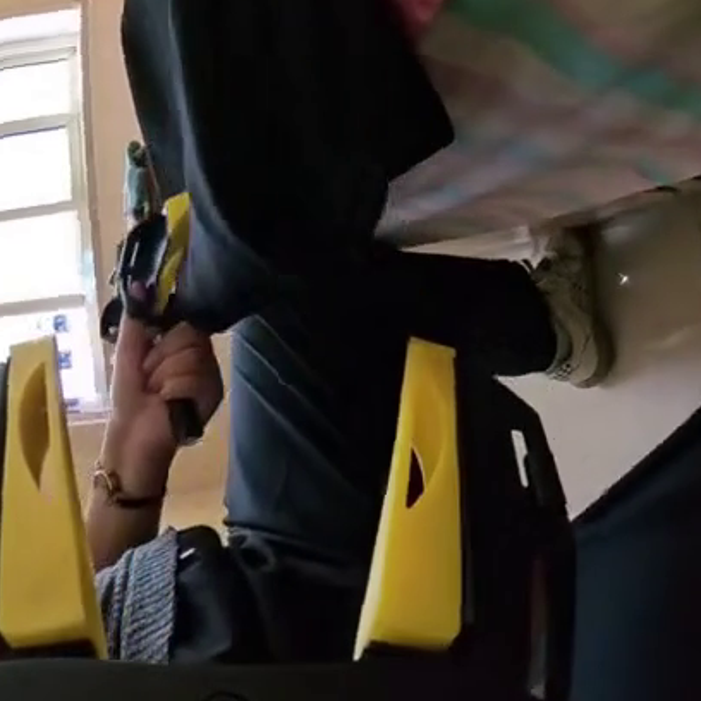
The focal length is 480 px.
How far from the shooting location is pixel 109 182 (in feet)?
5.370

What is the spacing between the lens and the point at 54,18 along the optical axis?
4.940 feet

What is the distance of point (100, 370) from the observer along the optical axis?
5.734 feet

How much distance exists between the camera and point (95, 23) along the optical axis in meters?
1.526

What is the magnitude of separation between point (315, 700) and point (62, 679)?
0.029m

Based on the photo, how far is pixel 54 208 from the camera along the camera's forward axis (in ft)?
5.704

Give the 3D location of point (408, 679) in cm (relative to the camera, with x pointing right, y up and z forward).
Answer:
(0.9, -3.9, 5.0)

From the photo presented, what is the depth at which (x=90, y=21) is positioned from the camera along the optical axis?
4.965ft

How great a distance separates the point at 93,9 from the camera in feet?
4.961

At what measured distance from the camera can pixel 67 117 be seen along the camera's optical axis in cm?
172.6

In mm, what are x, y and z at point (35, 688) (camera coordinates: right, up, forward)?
(-33, -39, 38)

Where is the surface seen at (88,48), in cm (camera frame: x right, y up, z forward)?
(-99.9, 125.6, 153.4)

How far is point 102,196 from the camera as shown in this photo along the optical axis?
5.357 ft
